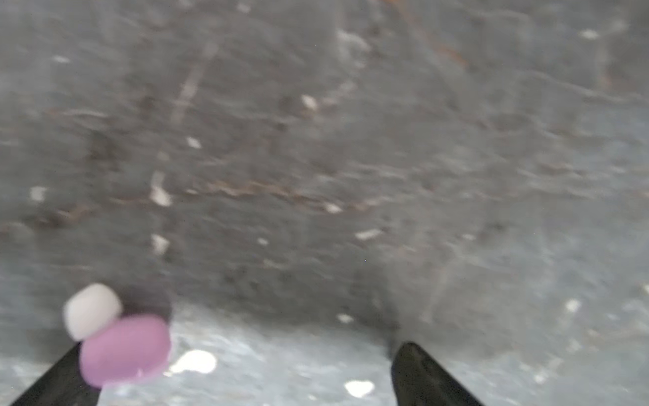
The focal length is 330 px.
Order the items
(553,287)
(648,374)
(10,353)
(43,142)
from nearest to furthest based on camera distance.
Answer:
(43,142) → (10,353) → (553,287) → (648,374)

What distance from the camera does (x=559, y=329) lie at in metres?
0.120

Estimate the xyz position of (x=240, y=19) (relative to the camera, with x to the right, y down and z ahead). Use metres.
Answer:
(-0.017, -0.035, 0.062)

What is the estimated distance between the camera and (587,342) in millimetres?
125

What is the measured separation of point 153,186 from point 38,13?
0.131ft

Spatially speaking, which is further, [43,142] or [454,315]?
[454,315]

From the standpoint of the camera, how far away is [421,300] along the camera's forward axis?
0.104 metres

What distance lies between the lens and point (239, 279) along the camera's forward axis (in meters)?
0.088

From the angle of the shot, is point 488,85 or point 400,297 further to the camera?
point 400,297

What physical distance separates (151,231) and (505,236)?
3.60 inches

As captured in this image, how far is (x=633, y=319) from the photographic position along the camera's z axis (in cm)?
12.4

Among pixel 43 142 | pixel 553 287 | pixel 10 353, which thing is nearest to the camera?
pixel 43 142

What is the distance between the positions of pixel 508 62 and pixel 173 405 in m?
0.125

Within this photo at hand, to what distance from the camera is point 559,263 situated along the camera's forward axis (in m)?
0.108

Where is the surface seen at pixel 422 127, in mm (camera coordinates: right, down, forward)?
(21, -16, 81)

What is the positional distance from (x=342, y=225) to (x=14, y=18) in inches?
3.27

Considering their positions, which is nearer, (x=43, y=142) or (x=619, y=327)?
(x=43, y=142)

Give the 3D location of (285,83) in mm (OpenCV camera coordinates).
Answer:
(-9, -24, 69)

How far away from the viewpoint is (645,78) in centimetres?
8.9

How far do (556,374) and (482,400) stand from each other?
24 millimetres

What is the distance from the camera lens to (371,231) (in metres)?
0.091

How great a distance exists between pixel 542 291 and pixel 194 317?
0.322 ft

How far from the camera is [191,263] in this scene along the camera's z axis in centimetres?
8.3
